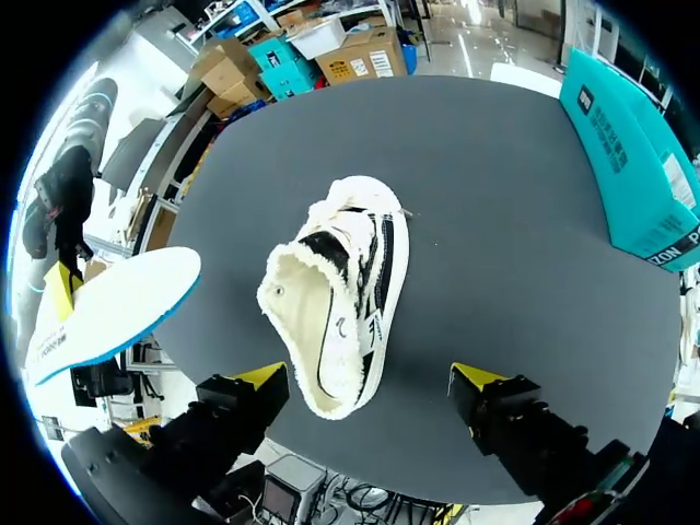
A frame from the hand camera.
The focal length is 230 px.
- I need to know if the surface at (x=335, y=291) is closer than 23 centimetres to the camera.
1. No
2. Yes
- 2
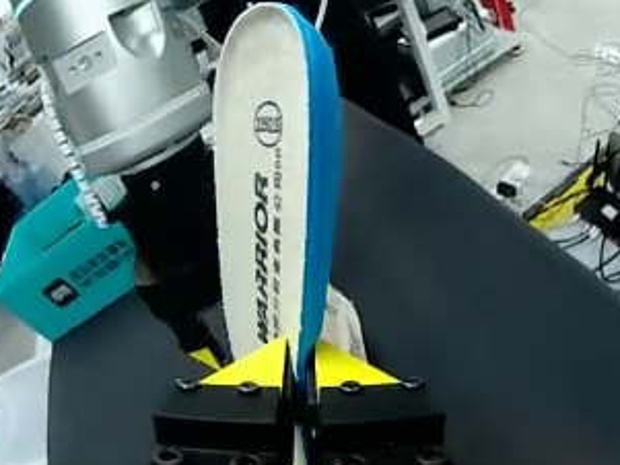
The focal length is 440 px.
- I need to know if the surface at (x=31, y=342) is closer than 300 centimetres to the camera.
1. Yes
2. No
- 1
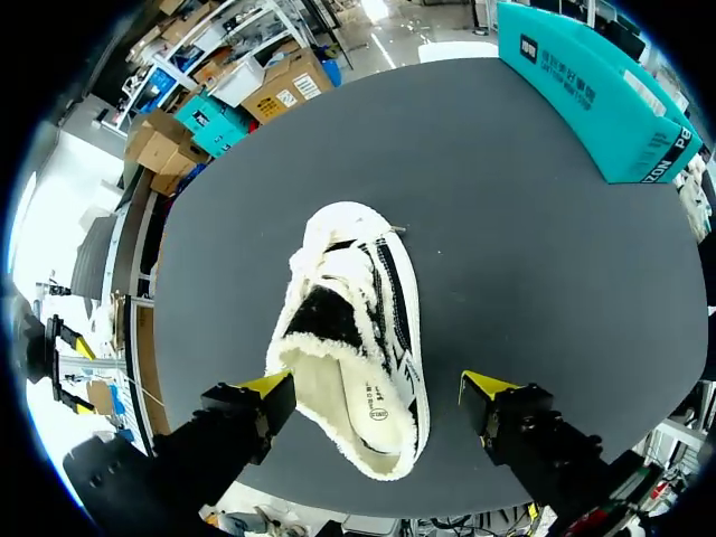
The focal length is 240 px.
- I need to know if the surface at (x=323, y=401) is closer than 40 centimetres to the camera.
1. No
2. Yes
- 2
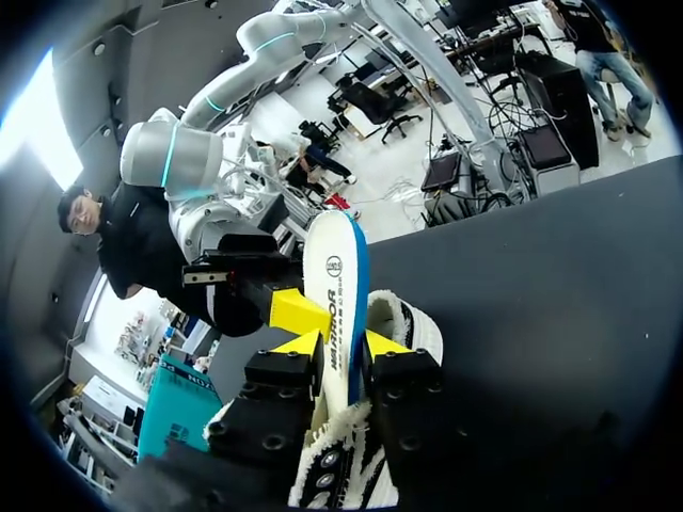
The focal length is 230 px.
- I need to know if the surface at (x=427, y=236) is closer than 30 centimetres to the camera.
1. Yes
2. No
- 1
